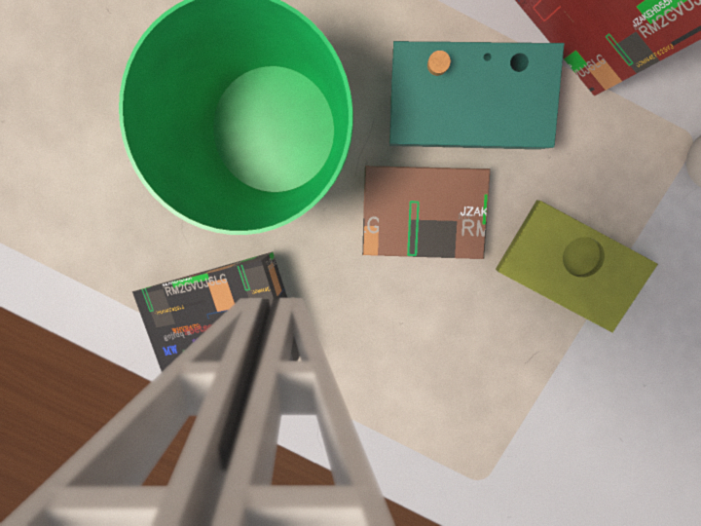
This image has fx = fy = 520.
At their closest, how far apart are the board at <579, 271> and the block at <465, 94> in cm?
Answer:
3.1 centimetres.
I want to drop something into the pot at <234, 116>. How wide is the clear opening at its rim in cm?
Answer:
10.8 centimetres.
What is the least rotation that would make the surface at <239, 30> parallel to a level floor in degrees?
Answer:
80°.
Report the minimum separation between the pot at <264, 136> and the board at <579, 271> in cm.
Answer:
12.2 centimetres.
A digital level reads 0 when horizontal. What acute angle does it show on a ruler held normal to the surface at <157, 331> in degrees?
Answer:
72°.
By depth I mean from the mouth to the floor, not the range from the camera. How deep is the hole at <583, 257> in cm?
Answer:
0.8 centimetres.
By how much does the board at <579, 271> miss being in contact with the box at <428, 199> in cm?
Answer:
1.3 centimetres.
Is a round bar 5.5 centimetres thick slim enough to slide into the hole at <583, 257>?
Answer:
No.
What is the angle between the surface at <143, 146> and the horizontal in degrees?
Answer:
86°.
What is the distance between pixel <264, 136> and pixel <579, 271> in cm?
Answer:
22.1 centimetres.
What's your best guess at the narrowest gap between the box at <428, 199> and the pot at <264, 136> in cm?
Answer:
1.9 centimetres.
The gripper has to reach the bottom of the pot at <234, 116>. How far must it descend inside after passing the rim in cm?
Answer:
8.8 centimetres.
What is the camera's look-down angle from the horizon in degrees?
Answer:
79°.
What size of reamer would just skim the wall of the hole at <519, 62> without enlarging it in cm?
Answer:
1.0 centimetres.
